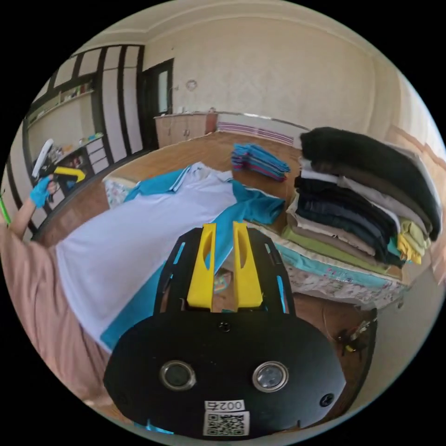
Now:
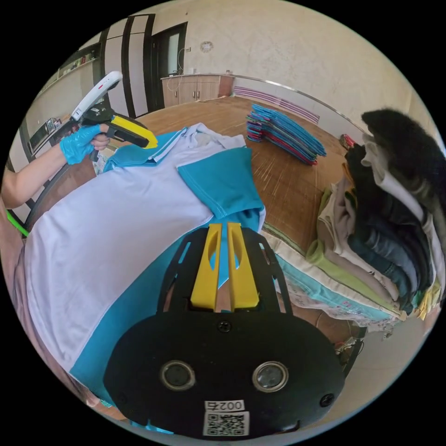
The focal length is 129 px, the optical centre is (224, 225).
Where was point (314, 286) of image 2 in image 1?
[295, 257]
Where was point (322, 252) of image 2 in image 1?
[290, 229]
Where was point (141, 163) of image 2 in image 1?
[163, 192]
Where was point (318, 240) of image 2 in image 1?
[288, 224]
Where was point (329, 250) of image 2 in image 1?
[294, 226]
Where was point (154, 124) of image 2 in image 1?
[161, 162]
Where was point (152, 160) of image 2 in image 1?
[171, 190]
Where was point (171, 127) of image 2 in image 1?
[175, 165]
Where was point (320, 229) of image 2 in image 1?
[288, 218]
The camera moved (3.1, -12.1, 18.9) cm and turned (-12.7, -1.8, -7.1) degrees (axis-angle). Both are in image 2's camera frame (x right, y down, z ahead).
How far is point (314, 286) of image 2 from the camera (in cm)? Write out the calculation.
Same point in image 1: (295, 257)
Lens distortion: too large to triangulate
Depth by eye ≈ 29.8 cm
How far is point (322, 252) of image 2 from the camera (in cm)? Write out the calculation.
Same point in image 1: (290, 229)
Lens distortion: too large to triangulate
Depth by eye ≈ 26.3 cm
